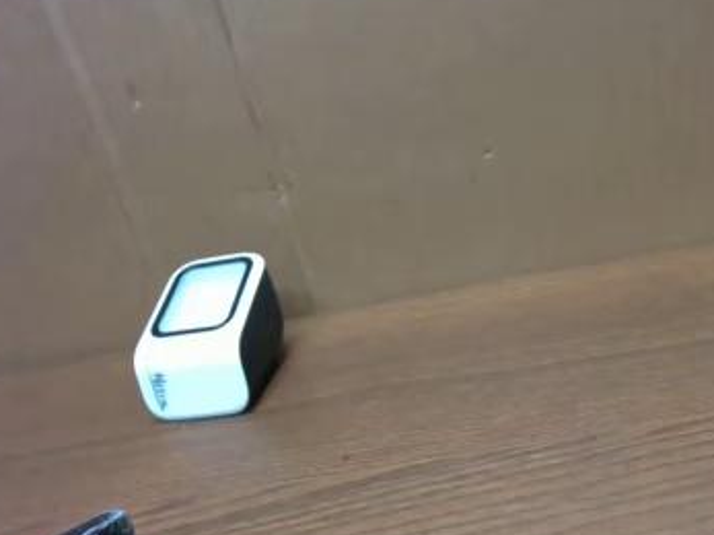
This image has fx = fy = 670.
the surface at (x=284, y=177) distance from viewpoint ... 63.0 cm
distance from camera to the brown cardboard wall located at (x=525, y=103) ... 56.5 cm
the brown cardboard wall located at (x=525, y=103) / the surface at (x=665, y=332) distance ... 22.9 cm
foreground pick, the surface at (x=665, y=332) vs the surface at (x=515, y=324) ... the surface at (x=665, y=332)
